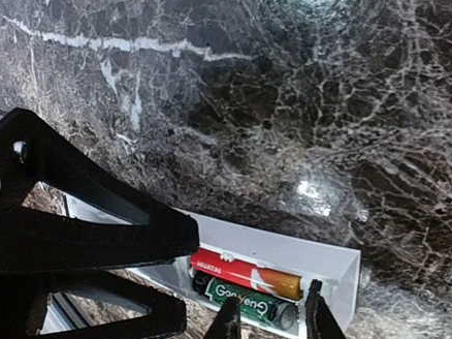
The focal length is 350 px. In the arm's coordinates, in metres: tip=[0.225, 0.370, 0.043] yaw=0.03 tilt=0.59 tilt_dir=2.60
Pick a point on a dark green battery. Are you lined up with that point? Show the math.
Dark green battery: pixel (264, 308)
Where the gripper would land: (285, 298)
Offset right in the image ≈ -0.006 m
Offset up in the image ≈ -0.005 m
Image right, in the arm's axes = (cos(yaw), sin(yaw)) = (cos(0.03), sin(0.03)) = (1.000, 0.030)
Image up, in the arm's axes = (-sin(yaw), cos(yaw)) = (-0.030, 1.000)
Move = offset right * image right + offset up * image up = -0.006 * (1.000, 0.030) + (-0.005) * (-0.030, 1.000) = (-0.006, -0.005) m
Goal = tip + move = (0.225, 0.370) + (-0.006, -0.005) = (0.219, 0.365) m
Distance to move = sqrt((-0.006)^2 + (-0.005)^2) = 0.008 m
Lined up (within 0.02 m)? 0.008 < 0.02, so yes
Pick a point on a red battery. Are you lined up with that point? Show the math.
Red battery: pixel (266, 280)
Where the gripper would land: (285, 298)
Offset right in the image ≈ -0.007 m
Offset up in the image ≈ 0.004 m
Image right, in the arm's axes = (cos(yaw), sin(yaw)) = (cos(0.03), sin(0.03)) = (1.000, 0.030)
Image up, in the arm's axes = (-sin(yaw), cos(yaw)) = (-0.030, 1.000)
Move = offset right * image right + offset up * image up = -0.007 * (1.000, 0.030) + 0.004 * (-0.030, 1.000) = (-0.007, 0.004) m
Goal = tip + move = (0.225, 0.370) + (-0.007, 0.004) = (0.218, 0.374) m
Distance to move = sqrt((-0.007)^2 + 0.004^2) = 0.008 m
Lined up (within 0.02 m)? 0.008 < 0.02, so yes
